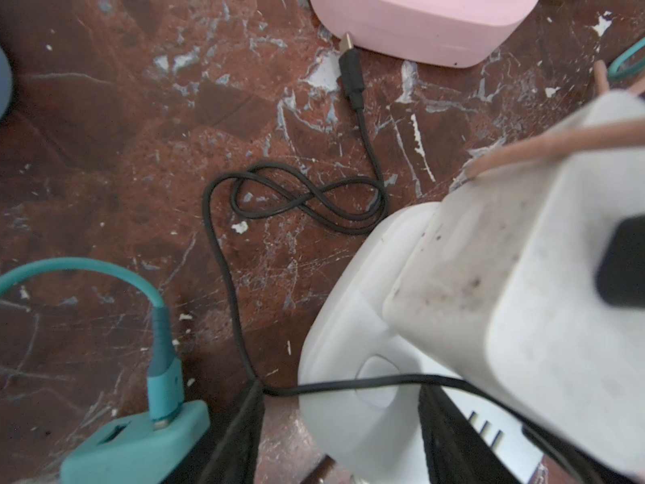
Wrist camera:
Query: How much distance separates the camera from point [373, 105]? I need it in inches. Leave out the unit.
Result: 5.0
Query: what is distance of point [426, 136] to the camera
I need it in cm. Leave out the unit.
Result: 13.0
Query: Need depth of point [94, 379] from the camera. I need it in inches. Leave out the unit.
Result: 4.6
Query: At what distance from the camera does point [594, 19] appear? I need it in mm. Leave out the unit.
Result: 138
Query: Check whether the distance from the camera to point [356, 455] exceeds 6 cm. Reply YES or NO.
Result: YES.
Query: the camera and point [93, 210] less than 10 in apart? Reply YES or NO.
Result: YES.
